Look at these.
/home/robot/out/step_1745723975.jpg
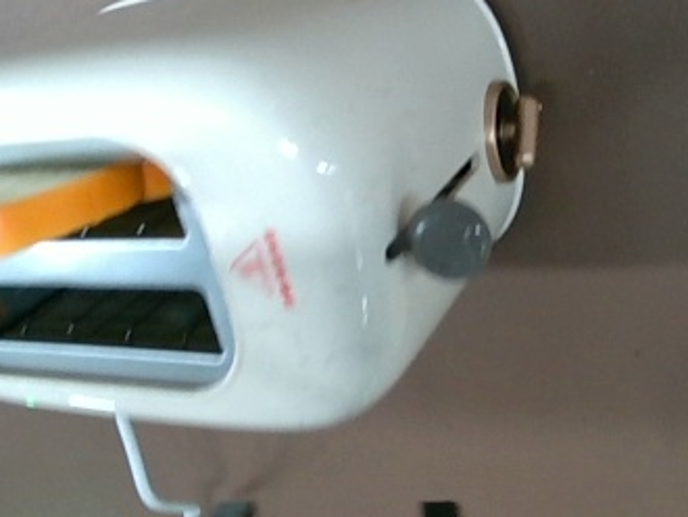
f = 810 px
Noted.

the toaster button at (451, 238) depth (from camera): 220 mm
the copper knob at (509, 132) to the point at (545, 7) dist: 59 mm
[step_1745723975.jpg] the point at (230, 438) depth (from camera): 523 mm
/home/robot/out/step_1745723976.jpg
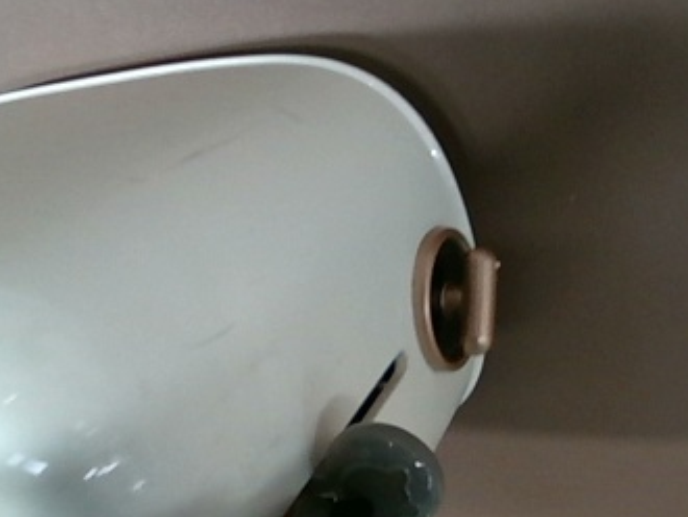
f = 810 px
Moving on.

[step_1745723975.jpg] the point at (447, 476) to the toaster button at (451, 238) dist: 271 mm
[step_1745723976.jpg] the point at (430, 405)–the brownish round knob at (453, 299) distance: 29 mm
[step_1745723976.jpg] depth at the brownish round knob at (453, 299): 215 mm
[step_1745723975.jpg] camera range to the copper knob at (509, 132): 301 mm
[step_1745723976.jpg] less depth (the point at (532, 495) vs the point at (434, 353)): the point at (434, 353)
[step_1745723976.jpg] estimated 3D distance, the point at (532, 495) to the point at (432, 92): 156 mm
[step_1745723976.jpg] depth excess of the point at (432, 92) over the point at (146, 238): 86 mm
